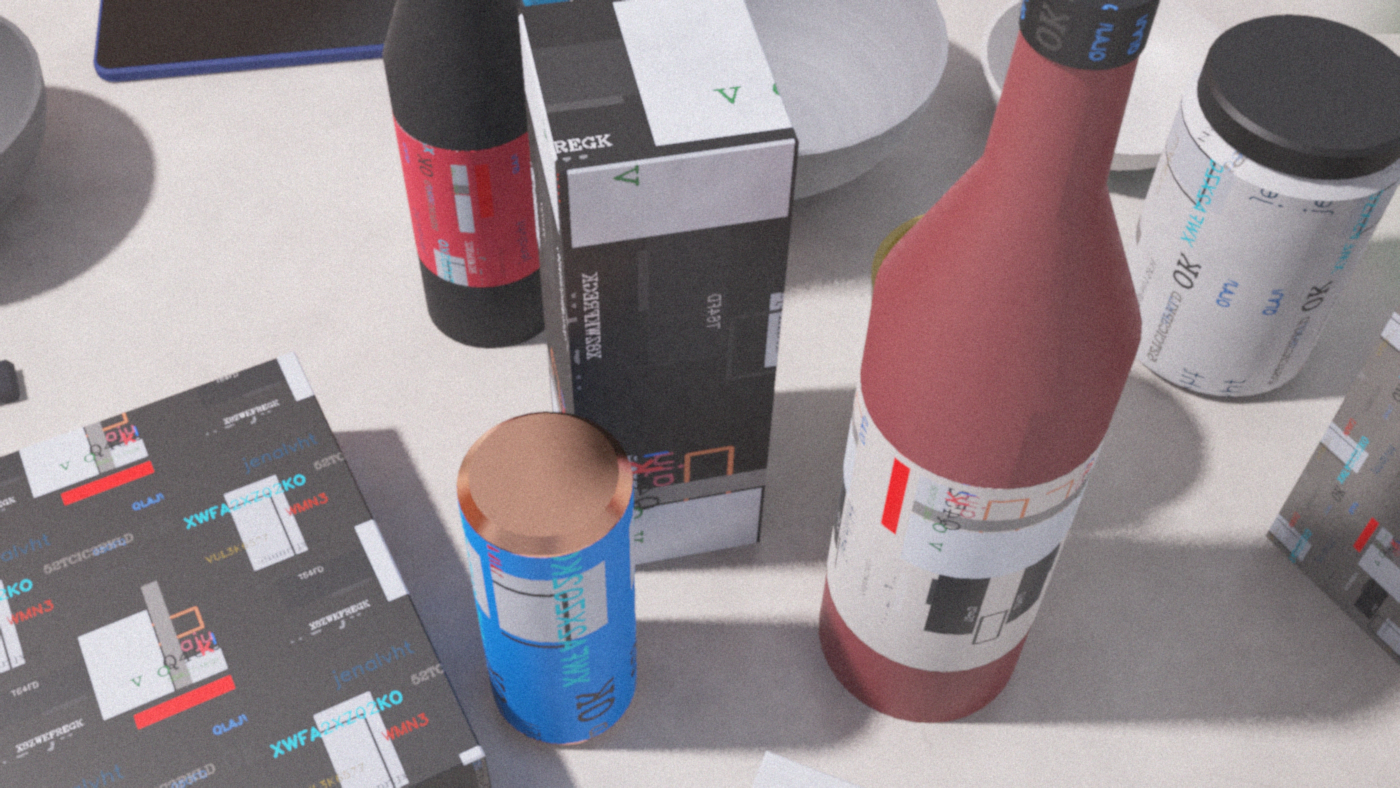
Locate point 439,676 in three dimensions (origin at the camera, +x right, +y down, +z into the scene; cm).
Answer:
(-8.6, 9.3, 50.5)

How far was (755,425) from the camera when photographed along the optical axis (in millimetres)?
540

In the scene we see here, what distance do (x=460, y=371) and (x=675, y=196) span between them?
236mm

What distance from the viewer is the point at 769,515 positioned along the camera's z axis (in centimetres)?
61.1

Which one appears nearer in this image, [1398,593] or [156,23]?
[1398,593]

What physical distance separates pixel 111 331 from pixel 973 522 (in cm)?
40.1

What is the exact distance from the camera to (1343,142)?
54.5 cm

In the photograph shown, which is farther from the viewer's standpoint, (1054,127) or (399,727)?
(399,727)

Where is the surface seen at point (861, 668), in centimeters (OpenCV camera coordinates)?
(5.8, 9.8, 54.5)

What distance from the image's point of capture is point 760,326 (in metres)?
0.497

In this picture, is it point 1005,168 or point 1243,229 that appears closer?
point 1005,168

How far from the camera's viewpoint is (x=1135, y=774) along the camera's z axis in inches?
21.50

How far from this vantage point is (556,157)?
42.9 centimetres

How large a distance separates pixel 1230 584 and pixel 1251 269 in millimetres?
122

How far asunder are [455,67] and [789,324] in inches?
7.86

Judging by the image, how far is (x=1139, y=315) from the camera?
427mm

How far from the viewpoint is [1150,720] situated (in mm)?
559

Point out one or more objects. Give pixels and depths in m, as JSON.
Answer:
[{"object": "can", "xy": [553, 572], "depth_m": 0.452}, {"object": "bottle", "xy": [988, 382], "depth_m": 0.407}]
